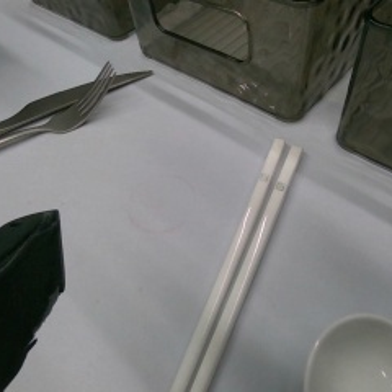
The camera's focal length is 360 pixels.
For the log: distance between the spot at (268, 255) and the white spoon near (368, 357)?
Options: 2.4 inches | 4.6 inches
2.4 inches
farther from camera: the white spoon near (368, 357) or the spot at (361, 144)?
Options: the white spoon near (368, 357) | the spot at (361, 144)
the spot at (361, 144)
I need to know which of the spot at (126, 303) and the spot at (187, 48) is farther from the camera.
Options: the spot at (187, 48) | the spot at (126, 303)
the spot at (187, 48)
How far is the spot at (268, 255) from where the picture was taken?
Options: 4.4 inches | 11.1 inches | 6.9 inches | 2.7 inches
6.9 inches
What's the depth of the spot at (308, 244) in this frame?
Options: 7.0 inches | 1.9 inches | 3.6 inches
7.0 inches
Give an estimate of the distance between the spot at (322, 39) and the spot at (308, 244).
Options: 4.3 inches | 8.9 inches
4.3 inches
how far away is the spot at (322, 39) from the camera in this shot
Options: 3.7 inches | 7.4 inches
7.4 inches
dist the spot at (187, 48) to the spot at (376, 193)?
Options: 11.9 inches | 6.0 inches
6.0 inches
